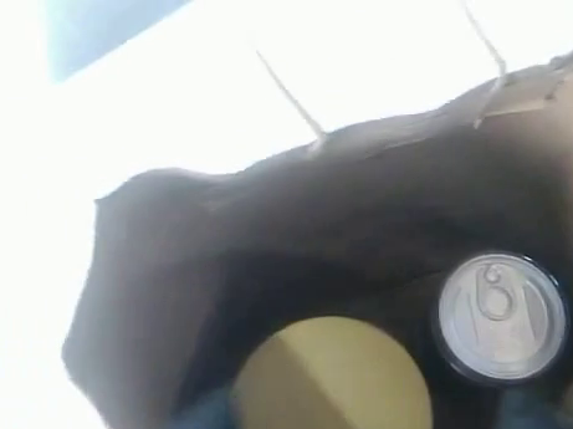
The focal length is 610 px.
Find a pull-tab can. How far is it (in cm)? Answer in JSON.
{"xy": [504, 316], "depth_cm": 32.6}
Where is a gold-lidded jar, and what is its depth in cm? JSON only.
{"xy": [331, 420], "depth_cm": 27.4}
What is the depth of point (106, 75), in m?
0.509
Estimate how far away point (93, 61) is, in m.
0.521
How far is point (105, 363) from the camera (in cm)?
18.3
